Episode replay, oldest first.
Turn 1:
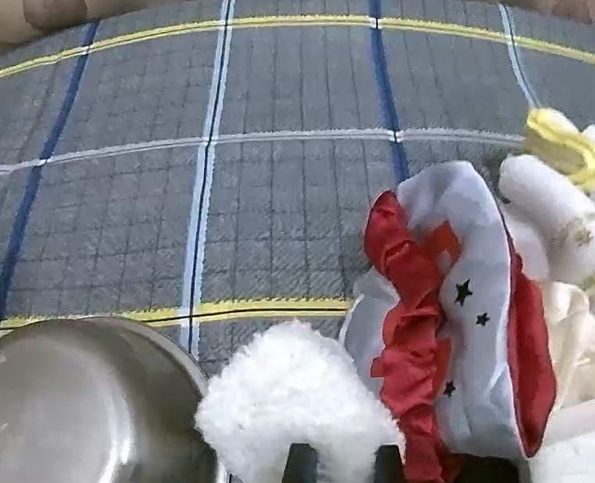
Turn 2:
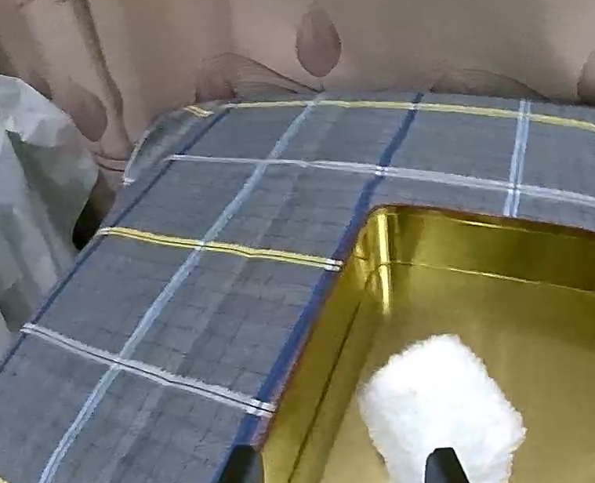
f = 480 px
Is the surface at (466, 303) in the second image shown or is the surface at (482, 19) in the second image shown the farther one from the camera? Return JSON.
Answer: {"result": "surface at (482, 19) in the second image shown"}
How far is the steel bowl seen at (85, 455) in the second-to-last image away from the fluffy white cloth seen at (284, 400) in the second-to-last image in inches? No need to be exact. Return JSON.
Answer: {"result_in": 3}
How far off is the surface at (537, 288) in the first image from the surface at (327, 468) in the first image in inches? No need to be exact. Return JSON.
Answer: {"result_in": 4}
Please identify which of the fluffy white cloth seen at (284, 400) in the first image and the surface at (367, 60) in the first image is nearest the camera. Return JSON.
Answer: {"result": "fluffy white cloth seen at (284, 400) in the first image"}
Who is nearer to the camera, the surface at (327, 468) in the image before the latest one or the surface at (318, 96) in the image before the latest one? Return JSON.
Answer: {"result": "surface at (327, 468) in the image before the latest one"}
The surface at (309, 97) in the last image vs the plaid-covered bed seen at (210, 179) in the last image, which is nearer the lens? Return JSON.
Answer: {"result": "plaid-covered bed seen at (210, 179) in the last image"}
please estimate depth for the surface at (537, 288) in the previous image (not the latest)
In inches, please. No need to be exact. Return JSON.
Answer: {"result_in": 6}
